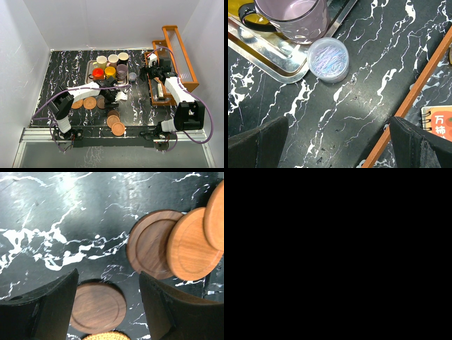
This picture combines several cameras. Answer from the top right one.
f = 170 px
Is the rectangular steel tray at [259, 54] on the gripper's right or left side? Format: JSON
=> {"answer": "left"}
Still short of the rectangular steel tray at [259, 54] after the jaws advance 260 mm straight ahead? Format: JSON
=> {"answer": false}
